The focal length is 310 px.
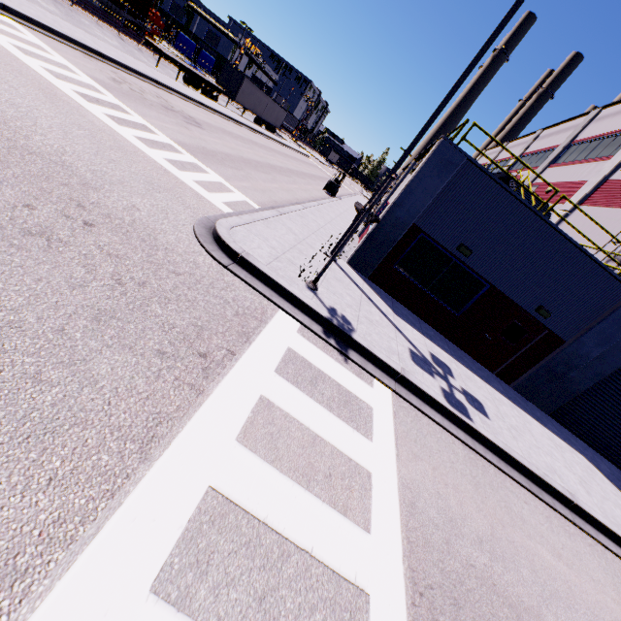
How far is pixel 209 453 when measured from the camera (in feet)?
10.2

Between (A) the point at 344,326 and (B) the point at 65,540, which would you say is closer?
(B) the point at 65,540

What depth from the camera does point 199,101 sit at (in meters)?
22.1

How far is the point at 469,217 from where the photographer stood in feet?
33.9

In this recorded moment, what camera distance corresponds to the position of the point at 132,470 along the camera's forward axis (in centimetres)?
261

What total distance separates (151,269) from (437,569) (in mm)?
5545

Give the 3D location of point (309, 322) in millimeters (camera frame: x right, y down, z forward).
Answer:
(-30, 251, 6438)

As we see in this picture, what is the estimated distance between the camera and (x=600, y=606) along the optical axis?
5051 mm

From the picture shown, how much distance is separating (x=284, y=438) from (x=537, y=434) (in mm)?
9230

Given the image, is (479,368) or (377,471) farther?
(479,368)

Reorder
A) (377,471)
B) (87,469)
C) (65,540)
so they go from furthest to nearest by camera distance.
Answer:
1. (377,471)
2. (87,469)
3. (65,540)

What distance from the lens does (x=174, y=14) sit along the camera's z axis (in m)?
72.9

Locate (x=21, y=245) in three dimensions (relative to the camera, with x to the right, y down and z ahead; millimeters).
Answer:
(-3423, -765, 3682)

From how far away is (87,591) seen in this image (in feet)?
6.42

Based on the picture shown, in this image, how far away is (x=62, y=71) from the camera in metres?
9.66

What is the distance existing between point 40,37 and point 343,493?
17.3m

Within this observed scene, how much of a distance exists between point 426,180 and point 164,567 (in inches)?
430

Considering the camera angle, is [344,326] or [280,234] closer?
[344,326]

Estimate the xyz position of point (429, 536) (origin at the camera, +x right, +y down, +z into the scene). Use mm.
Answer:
(1539, 2920, 4020)

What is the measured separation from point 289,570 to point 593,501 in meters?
9.24

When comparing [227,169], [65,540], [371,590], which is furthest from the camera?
[227,169]

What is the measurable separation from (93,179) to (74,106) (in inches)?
162

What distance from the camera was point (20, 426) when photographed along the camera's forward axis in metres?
2.38
